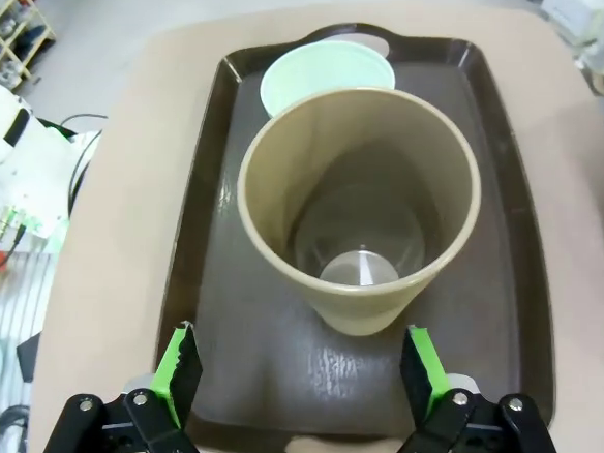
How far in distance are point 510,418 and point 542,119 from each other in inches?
13.64

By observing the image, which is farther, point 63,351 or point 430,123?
point 63,351

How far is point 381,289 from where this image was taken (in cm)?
11.4

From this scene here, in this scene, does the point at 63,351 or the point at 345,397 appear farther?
the point at 63,351

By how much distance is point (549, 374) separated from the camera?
0.20 meters

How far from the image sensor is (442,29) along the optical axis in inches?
15.67

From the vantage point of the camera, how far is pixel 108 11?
2.32 meters

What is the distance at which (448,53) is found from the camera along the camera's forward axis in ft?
1.18

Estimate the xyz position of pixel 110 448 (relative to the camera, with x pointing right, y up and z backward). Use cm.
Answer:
(-5.9, -6.9, -9.1)

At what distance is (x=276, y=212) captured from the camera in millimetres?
175

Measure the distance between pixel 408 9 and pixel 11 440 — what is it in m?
0.85

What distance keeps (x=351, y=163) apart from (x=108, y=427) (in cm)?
16.2

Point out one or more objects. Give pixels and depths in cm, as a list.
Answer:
- brown tumbler (358, 220): 24.2 cm

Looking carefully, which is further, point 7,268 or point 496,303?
point 7,268

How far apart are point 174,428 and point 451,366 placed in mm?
212

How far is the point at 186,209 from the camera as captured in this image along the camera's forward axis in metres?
0.30

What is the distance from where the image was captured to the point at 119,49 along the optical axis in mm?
2005

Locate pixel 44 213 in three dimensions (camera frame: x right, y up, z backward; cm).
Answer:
(-40.2, 2.1, -49.2)
